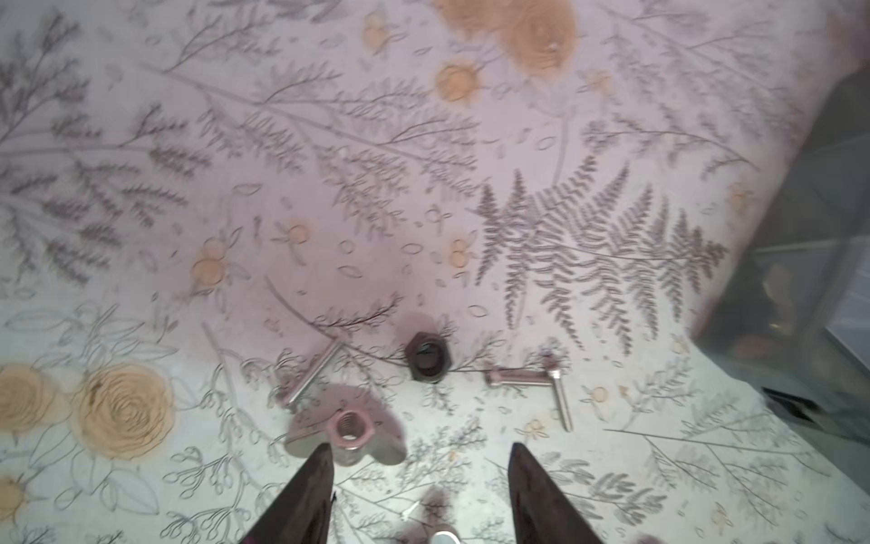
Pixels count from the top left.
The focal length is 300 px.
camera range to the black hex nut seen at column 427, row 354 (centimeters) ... 15
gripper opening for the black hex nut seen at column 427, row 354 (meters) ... 0.02
